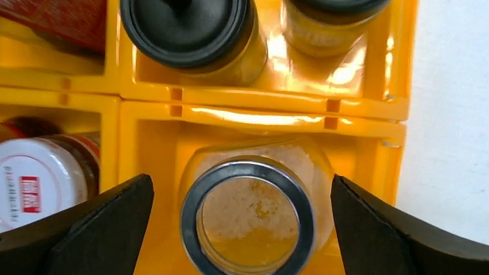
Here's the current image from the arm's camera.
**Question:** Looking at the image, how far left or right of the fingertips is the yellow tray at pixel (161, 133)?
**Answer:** 5.9 centimetres to the left

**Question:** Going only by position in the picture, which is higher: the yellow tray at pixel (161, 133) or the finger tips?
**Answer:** the yellow tray at pixel (161, 133)

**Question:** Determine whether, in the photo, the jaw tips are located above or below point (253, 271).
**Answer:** above

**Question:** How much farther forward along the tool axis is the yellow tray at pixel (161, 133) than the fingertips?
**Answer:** 7.1 centimetres

